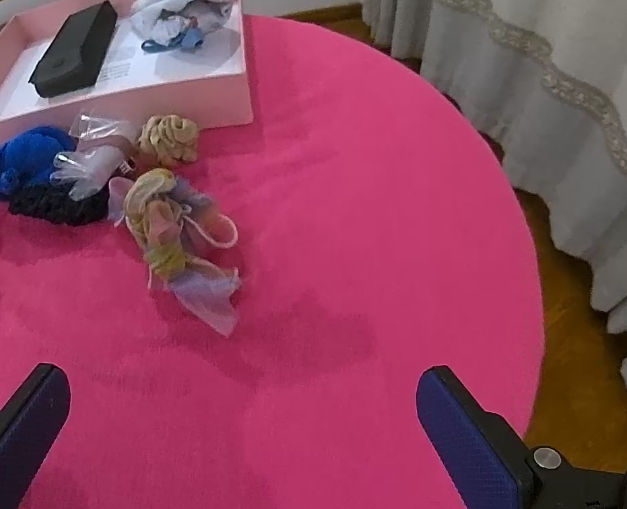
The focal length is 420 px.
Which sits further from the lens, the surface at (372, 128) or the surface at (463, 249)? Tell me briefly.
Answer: My answer is the surface at (372, 128).
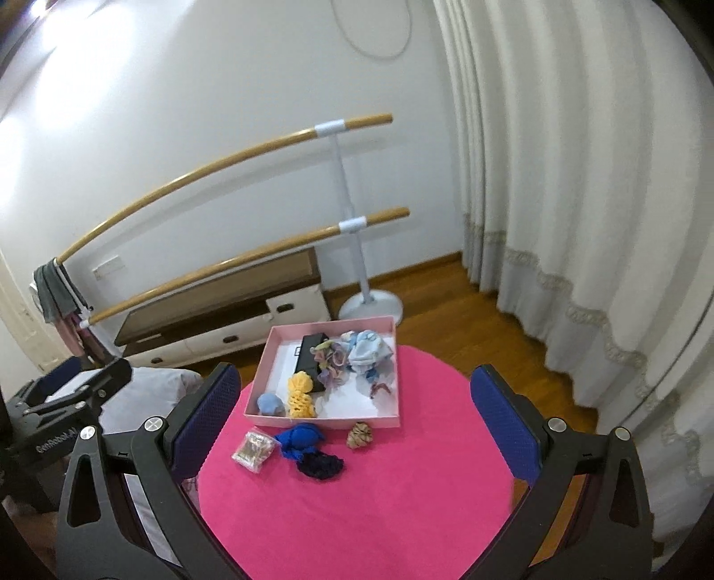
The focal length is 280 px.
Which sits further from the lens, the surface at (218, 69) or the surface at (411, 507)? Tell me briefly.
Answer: My answer is the surface at (218, 69).
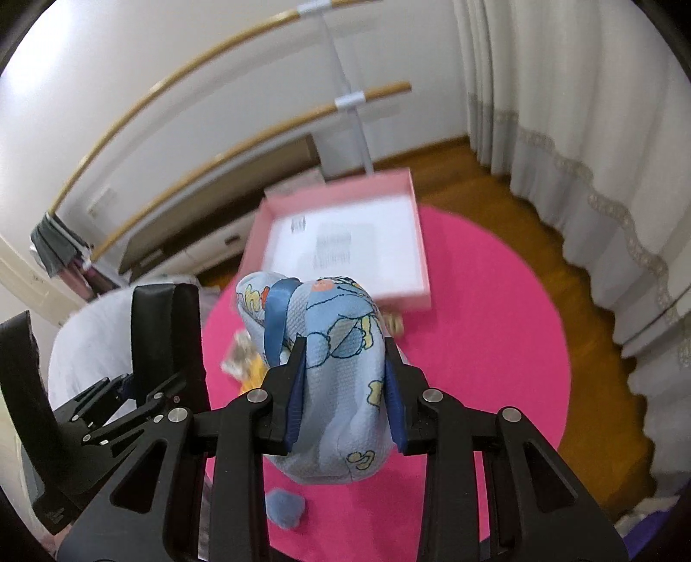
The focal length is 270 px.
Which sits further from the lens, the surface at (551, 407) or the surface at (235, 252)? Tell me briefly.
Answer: My answer is the surface at (235, 252).
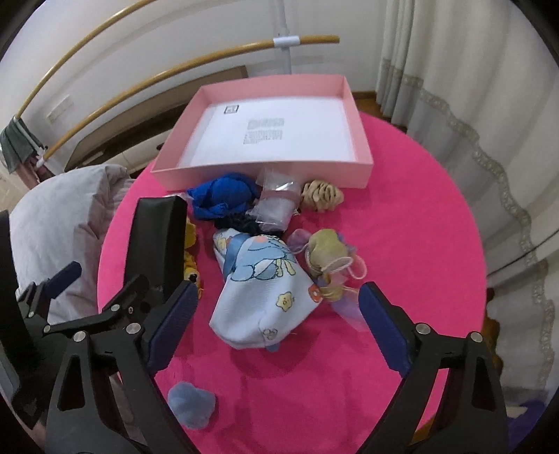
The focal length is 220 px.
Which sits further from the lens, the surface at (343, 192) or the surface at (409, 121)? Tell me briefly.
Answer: My answer is the surface at (409, 121).
